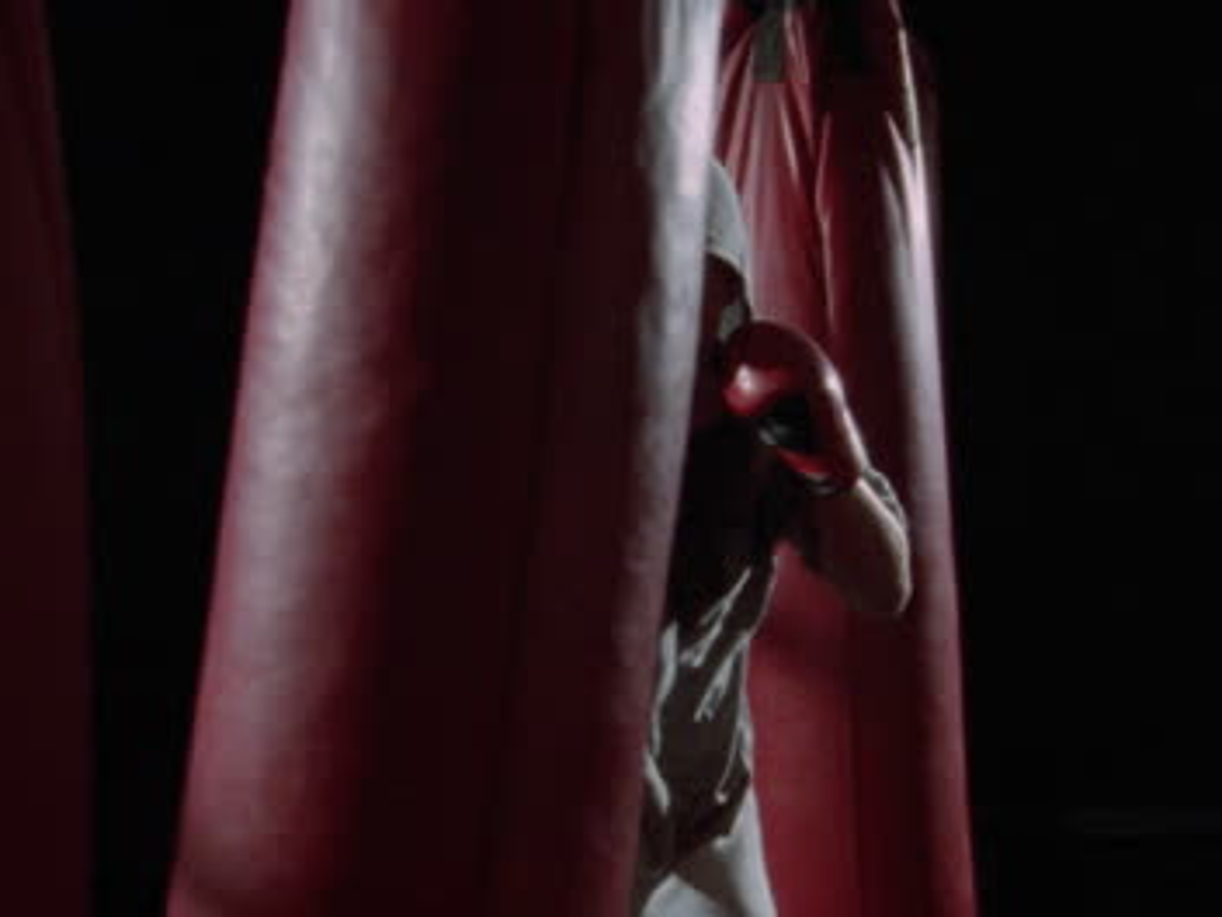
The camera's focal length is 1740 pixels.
- How long is it, the red boxing glove? I need it in feet.
- 0.9 feet
- How far away does the red boxing glove sit from the point where this was shot? I need it in feet.
- 7.9 feet
- Please check if the red boxing glove's width goes beyond 1 foot.
- nope
